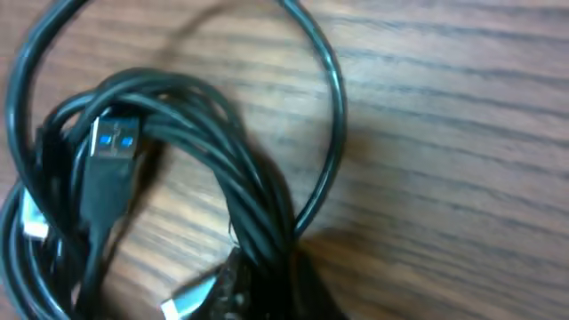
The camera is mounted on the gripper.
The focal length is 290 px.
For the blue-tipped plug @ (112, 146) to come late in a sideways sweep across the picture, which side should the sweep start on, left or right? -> right
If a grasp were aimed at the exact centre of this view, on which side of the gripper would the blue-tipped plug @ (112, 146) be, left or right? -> left
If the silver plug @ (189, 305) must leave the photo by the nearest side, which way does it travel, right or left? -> left
